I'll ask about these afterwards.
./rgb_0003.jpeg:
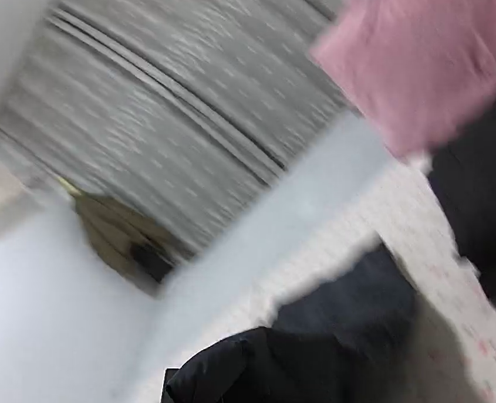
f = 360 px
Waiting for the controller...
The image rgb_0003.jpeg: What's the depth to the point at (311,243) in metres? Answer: roughly 0.85 meters
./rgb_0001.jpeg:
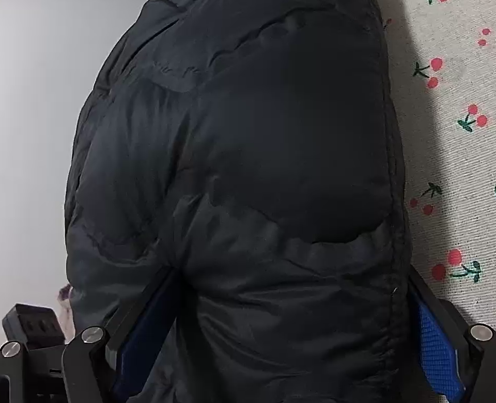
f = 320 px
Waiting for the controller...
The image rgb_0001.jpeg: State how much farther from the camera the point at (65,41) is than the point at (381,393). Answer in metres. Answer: roughly 1.23 meters
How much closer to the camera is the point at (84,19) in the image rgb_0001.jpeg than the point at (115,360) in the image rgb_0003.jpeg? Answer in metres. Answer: 0.45 meters
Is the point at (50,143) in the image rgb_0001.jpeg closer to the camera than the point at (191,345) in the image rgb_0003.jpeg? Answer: no
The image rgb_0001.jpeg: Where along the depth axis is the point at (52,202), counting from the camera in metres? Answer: roughly 1.19 meters
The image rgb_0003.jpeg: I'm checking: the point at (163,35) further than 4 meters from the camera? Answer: no
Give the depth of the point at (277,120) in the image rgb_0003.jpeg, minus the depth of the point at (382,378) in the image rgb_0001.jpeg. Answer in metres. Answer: 2.50 meters
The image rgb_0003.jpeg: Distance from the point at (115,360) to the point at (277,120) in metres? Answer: roughly 1.93 meters
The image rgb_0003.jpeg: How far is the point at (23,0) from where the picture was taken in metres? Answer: roughly 2.02 meters
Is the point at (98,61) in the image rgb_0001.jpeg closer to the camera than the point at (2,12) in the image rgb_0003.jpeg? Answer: yes
